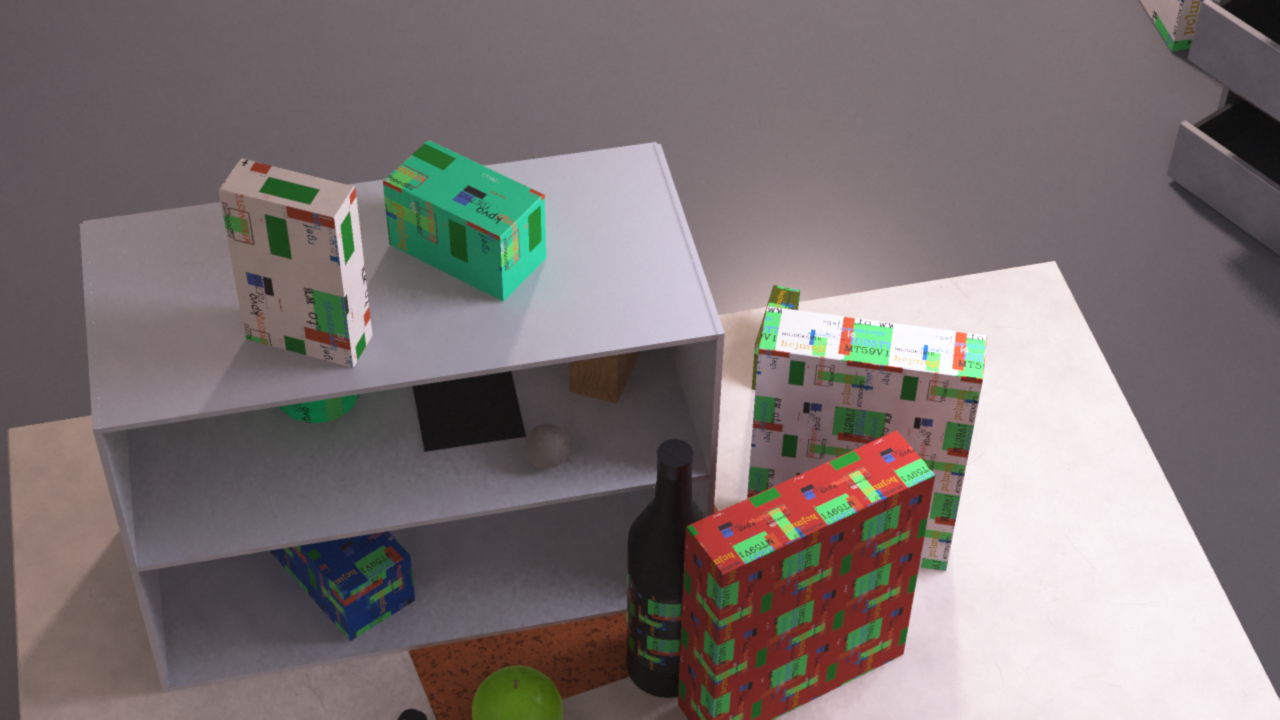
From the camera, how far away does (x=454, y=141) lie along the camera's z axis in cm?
341.8

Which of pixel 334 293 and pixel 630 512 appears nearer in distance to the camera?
pixel 334 293

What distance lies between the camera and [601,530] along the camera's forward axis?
6.833 feet

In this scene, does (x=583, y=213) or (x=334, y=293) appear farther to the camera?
(x=583, y=213)

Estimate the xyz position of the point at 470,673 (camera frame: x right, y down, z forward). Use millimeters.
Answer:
(-156, 288, 1976)

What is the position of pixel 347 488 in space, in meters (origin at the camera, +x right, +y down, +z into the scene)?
(-0.256, 0.112, 1.883)

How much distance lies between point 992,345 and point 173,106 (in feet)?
5.548

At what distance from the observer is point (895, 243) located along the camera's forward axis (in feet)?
10.738

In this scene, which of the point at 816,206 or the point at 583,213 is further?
the point at 816,206

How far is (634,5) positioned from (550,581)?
1.810 m

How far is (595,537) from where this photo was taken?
2.077 m

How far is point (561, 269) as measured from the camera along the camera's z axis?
5.953 ft

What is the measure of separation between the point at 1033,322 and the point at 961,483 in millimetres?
378

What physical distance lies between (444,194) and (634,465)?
0.310 m

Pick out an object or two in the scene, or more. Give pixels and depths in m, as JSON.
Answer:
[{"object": "tile", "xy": [468, 411], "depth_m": 1.942}, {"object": "bottle", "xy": [660, 574], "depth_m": 1.826}]

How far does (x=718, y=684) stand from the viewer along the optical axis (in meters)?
1.848

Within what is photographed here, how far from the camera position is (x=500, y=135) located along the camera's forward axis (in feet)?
11.249

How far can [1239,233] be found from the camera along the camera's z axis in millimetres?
3297
